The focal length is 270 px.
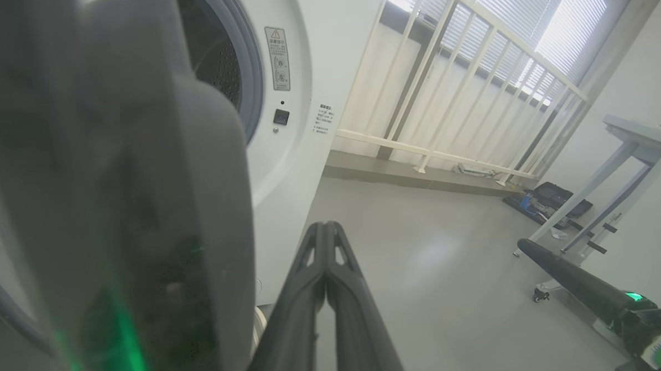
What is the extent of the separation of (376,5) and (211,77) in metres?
0.234

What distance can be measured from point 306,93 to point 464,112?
52.74 inches

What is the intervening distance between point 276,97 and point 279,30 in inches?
3.35

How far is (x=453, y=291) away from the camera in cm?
88.8

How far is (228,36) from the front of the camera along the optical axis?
1.039ft

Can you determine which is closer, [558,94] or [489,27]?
[489,27]

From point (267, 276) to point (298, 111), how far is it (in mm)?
339

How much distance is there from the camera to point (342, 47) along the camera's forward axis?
36.7 centimetres

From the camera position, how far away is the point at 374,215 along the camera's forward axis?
1.183 m

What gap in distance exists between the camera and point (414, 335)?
2.254ft

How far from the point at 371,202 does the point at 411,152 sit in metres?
0.438

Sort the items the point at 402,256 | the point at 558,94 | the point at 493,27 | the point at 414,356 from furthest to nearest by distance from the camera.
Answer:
1. the point at 558,94
2. the point at 493,27
3. the point at 402,256
4. the point at 414,356

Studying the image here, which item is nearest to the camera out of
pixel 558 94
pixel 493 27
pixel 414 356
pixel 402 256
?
pixel 414 356

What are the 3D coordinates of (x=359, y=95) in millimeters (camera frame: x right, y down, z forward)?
(145, -447, 1343)

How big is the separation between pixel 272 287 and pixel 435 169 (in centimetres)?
137.9

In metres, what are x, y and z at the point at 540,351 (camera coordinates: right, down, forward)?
(0.606, 0.480, 0.769)

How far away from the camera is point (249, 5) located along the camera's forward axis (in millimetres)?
309

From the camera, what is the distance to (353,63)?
386mm

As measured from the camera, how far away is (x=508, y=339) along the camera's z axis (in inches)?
30.45

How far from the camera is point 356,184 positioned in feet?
4.633

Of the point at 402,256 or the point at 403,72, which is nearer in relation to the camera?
the point at 402,256

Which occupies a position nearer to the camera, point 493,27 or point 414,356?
point 414,356

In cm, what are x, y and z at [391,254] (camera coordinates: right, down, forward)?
(21.3, 24.0, 96.6)
